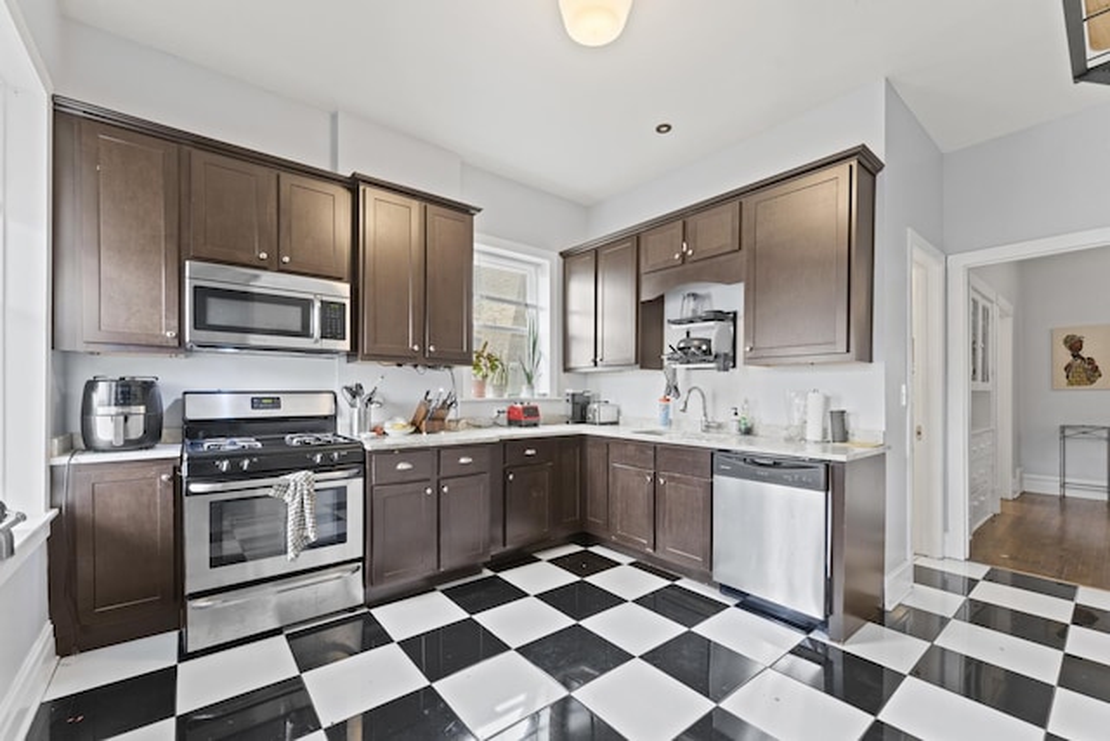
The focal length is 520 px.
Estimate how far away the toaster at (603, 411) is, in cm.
448.0
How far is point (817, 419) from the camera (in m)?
3.09
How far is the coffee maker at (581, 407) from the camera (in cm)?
457.4
